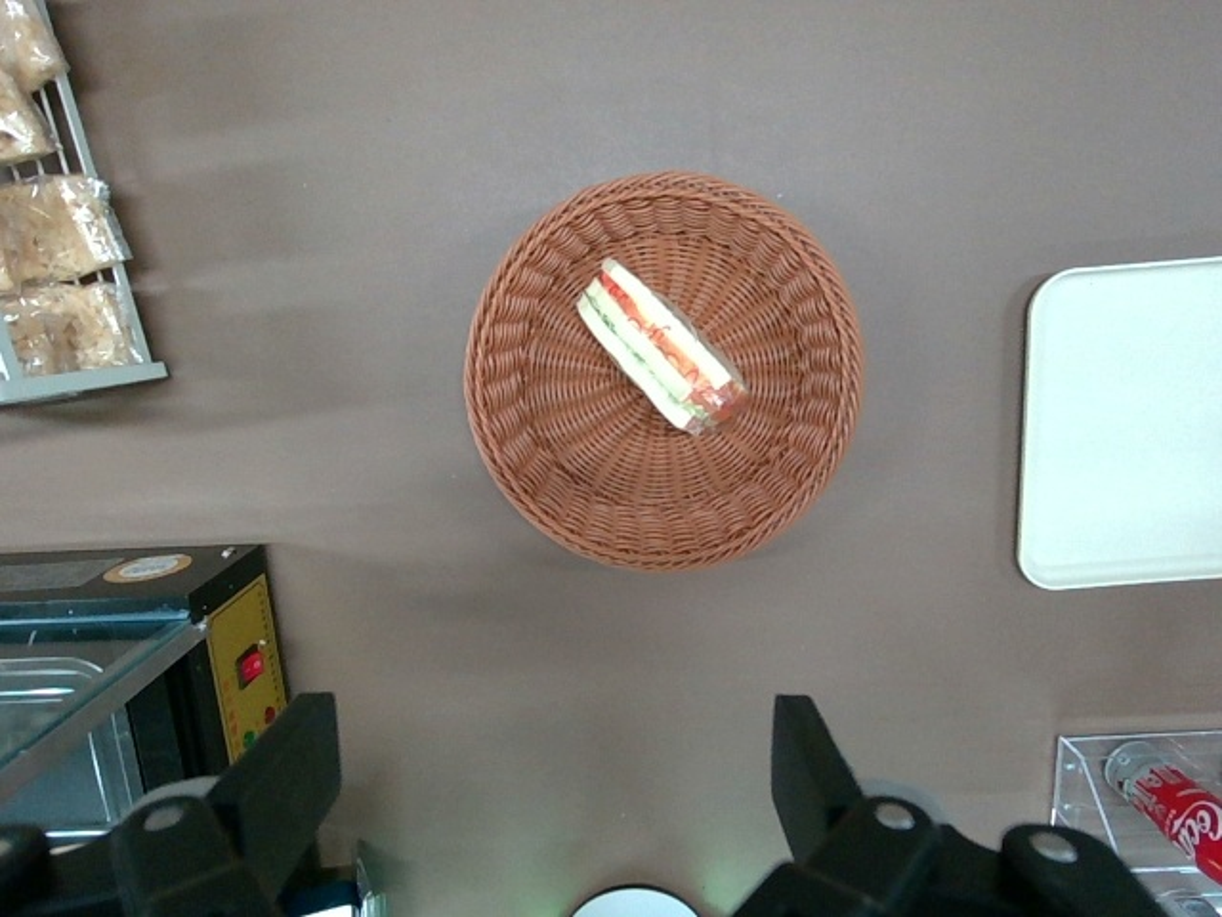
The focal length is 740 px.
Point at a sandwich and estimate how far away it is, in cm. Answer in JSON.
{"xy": [659, 348], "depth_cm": 49.5}
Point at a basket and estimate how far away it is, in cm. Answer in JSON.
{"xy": [573, 480], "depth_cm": 60.6}
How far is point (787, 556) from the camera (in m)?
0.634
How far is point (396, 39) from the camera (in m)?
0.550
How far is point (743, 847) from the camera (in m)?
0.699
